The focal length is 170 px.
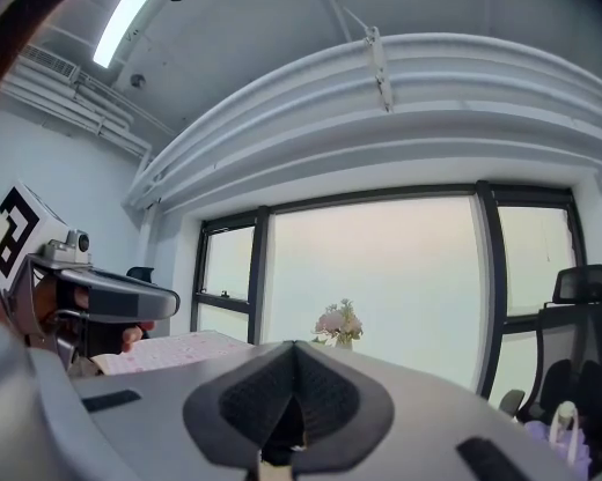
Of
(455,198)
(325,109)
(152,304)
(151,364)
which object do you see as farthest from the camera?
(455,198)

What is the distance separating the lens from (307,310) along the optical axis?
1.245 metres

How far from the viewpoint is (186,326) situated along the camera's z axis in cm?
161.0

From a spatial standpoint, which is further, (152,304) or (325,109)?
(325,109)

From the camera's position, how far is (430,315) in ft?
2.910

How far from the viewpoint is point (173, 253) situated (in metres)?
1.687

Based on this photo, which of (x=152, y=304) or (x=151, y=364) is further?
(x=151, y=364)

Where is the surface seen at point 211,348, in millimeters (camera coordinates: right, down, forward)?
(-484, 576, 770)

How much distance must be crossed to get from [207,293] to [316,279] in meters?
1.315

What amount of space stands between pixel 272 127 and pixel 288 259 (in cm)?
96.5

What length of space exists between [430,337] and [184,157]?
2.300 metres

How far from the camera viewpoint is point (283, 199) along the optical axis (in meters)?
1.435

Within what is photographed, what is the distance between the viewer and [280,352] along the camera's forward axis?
0.088 meters

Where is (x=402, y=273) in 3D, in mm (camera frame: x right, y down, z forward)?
(660, 205, 1034)

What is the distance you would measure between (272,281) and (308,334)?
20.86 inches

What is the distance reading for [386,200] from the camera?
1.195m

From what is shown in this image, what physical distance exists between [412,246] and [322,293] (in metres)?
0.703

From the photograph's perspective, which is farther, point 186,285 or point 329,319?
point 186,285

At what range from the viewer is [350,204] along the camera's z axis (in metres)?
1.306

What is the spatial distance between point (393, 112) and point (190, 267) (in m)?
2.257

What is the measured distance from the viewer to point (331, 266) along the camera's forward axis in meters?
1.254

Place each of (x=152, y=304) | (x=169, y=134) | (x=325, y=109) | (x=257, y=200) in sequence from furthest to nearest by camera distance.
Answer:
(x=169, y=134) → (x=257, y=200) → (x=325, y=109) → (x=152, y=304)

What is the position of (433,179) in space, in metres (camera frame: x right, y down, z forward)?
(0.867, -0.413, 0.975)
